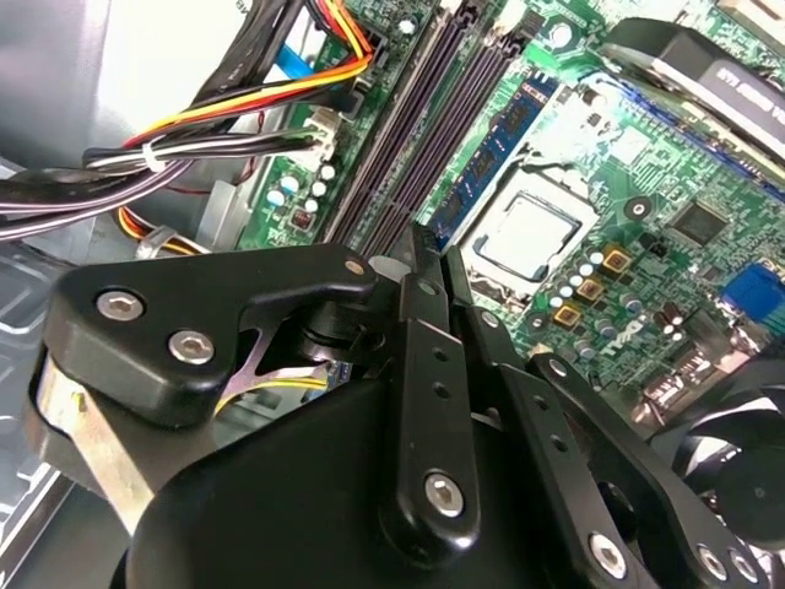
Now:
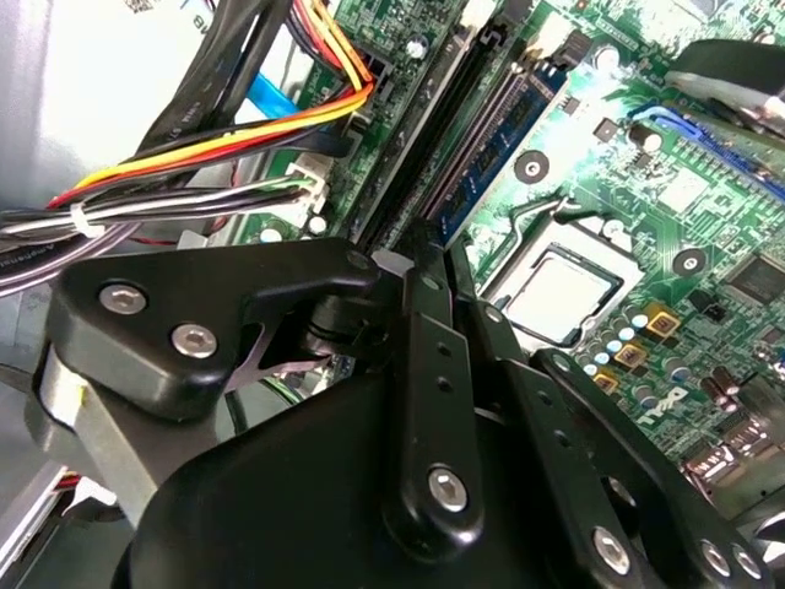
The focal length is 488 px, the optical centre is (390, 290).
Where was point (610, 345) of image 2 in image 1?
[572, 280]
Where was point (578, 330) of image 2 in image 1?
[545, 267]
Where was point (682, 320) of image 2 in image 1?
[634, 259]
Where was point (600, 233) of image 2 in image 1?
[561, 182]
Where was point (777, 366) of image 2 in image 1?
[716, 301]
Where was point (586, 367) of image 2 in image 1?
[554, 301]
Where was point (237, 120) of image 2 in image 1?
[267, 80]
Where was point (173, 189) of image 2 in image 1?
[218, 133]
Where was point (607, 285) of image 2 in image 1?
[569, 227]
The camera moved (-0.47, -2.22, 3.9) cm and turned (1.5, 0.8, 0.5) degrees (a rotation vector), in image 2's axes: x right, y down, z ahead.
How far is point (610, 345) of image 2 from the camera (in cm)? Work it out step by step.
Same point in image 1: (572, 280)
Lens distortion: small
With the camera's turn undone = (572, 280) rotated by (-1.5, -0.8, -0.5) degrees = (564, 291)
Disparity in y = 291 − 345 = -54 px
Pixels from centre = 291 − 290 = 1 px
Depth = (focal length × move down − pixels from centre × move ahead) / disparity = (488 × (-2.22) − 1 × 3.9) / (-54) = (-1083.36 − 3.9) / (-54) = -1087.26 / (-54) = 20.1 cm
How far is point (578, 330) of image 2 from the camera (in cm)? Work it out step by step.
Same point in image 1: (545, 267)
Lens distortion: small
With the camera's turn undone = (545, 267) rotated by (-1.5, -0.8, -0.5) degrees = (537, 279)
Disparity in y = 279 − 330 = -51 px
Pixels from centre = 279 − 290 = -11 px
Depth = (focal length × move down − pixels from centre × move ahead) / disparity = (488 × (-2.22) − (-11) × 3.9) / (-51) = (-1083.36 − (-42.9)) / (-51) = -1040.46 / (-51) = 20.4 cm
